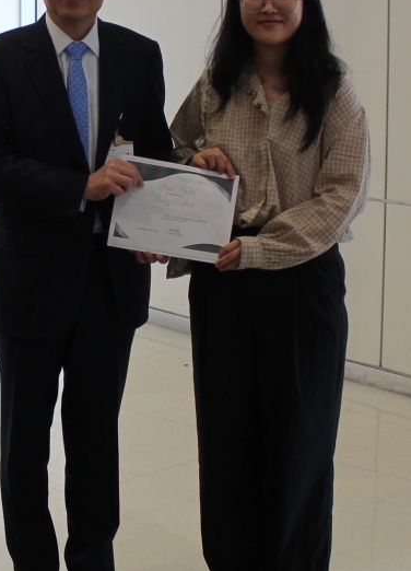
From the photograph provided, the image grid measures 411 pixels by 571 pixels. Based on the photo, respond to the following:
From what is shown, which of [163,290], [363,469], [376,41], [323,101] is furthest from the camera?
[163,290]

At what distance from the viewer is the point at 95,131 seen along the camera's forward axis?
310cm

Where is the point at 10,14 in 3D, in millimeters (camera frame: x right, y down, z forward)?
(-1988, -2757, 11775)

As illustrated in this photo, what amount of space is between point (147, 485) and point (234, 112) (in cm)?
192

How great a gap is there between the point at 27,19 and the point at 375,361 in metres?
7.23

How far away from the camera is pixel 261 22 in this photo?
115 inches

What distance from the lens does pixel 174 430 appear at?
5.18 metres

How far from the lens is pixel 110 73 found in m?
3.08

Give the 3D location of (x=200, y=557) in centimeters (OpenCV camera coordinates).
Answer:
(-2, 89, 385)

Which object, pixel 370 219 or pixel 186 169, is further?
pixel 370 219

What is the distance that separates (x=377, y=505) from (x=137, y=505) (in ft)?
2.90

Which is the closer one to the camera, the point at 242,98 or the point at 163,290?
the point at 242,98

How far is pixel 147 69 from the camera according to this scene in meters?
3.17

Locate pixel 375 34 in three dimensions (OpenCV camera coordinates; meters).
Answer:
(0.84, -1.24, 5.75)

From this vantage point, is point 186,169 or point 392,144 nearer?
point 186,169

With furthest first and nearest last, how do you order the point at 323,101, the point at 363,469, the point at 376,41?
the point at 376,41 > the point at 363,469 > the point at 323,101

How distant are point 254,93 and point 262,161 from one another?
0.18 metres

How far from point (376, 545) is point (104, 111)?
1828mm

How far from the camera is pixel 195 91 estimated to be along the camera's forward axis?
3.18m

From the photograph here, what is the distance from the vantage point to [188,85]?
6930 mm

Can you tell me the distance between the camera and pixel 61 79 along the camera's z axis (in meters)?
3.02

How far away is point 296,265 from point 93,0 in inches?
34.1

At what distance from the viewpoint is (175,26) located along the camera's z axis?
694 centimetres
